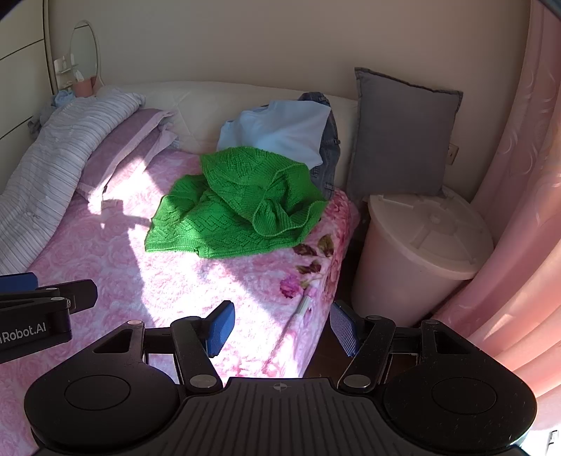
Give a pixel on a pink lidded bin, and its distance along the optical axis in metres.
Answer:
(417,253), 0.733 metres

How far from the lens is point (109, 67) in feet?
3.61

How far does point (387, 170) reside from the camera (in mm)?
833

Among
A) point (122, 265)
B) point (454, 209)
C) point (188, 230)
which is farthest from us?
point (454, 209)

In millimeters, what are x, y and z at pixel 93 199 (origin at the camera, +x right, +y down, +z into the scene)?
(-652, -156, 738)

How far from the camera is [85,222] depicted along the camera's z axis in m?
0.72

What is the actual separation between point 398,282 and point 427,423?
2.953 feet

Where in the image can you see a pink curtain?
(519, 175)

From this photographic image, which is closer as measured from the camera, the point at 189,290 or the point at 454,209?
the point at 189,290

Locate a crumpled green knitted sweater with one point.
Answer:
(235, 207)

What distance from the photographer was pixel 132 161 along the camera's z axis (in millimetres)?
844

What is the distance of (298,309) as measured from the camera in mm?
625

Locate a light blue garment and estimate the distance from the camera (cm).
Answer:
(281, 130), 69.6 cm

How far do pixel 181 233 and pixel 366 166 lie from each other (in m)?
0.64

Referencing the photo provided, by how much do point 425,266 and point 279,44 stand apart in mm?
1013

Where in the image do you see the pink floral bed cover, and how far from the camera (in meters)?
(116, 260), 0.625 meters

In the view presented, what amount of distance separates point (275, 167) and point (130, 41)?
130.4 cm

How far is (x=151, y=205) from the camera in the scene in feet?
2.67

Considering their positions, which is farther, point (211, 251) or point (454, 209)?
point (454, 209)

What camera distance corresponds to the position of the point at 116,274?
23.34 inches

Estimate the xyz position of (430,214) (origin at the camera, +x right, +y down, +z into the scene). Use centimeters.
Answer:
(56.4, -10.9, 85.8)

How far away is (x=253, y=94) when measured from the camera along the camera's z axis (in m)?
0.93
